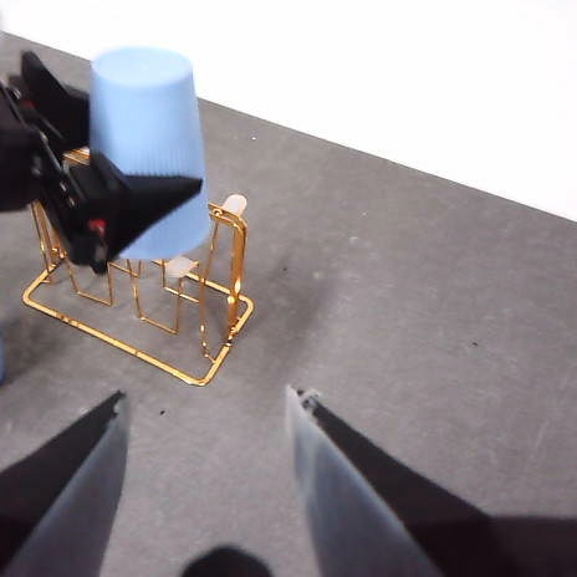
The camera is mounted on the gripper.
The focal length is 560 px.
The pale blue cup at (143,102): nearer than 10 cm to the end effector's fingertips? no
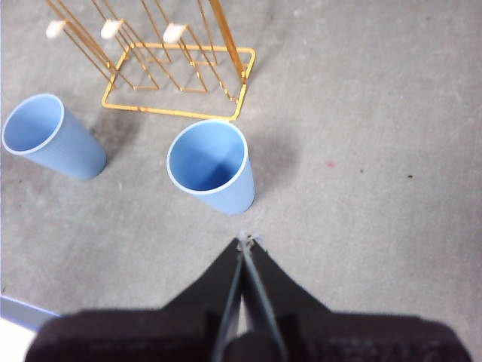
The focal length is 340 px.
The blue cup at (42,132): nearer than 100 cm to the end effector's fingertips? yes
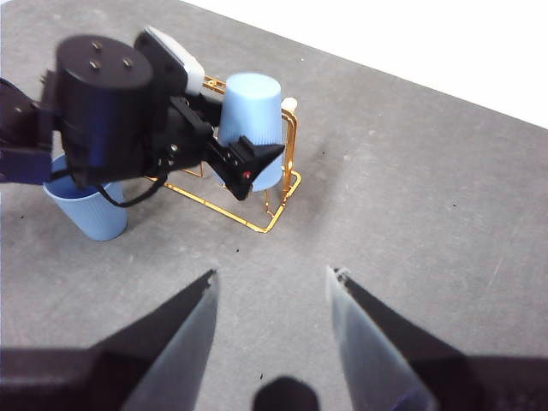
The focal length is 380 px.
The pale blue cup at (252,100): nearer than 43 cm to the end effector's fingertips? yes
